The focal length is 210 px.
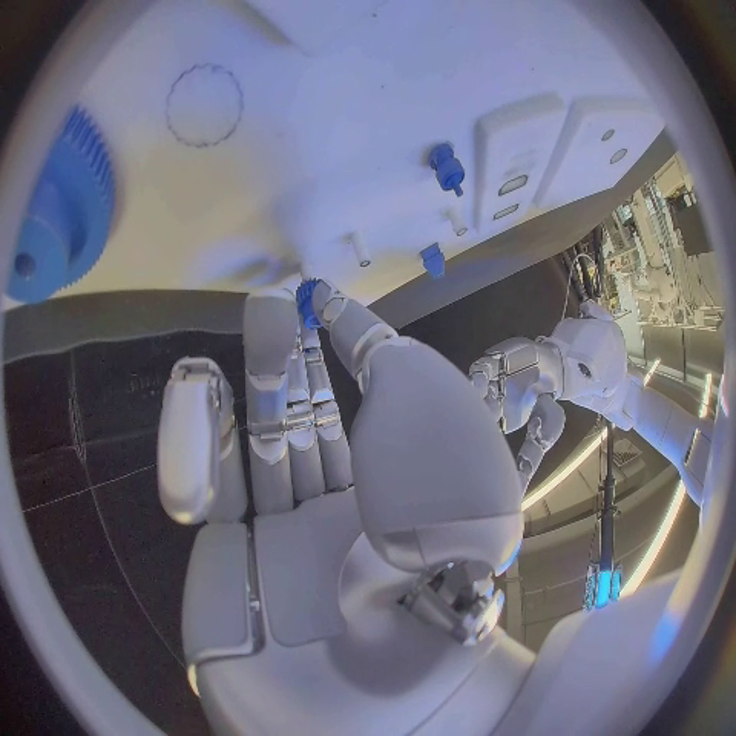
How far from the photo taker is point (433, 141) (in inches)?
2.87

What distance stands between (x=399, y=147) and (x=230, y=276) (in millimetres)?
112

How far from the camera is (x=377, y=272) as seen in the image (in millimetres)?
201

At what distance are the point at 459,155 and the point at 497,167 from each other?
27 millimetres

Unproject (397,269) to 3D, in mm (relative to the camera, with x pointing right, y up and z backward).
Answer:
(40, 85, -211)

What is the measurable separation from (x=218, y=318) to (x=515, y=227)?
13.18 inches

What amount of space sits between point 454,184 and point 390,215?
0.160ft

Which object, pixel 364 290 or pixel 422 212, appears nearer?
pixel 422 212

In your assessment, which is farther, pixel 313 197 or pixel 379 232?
pixel 379 232

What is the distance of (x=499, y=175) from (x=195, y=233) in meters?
0.17

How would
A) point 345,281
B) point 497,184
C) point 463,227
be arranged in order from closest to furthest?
1. point 497,184
2. point 463,227
3. point 345,281

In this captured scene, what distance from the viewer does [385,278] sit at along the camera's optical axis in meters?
0.22

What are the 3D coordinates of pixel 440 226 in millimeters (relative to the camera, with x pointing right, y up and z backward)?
(68, 96, -153)

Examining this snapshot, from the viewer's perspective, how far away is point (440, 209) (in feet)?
0.43

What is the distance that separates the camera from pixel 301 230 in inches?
4.11

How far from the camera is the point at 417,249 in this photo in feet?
0.59

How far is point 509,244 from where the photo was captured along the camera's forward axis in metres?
0.25

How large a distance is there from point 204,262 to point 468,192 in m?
0.17

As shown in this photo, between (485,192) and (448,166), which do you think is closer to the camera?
(448,166)

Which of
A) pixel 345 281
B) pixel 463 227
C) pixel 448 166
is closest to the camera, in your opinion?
pixel 448 166

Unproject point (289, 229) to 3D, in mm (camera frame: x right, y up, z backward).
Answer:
(-39, 60, -99)

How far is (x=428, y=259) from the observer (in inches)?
7.22

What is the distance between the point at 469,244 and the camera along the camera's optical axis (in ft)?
0.69
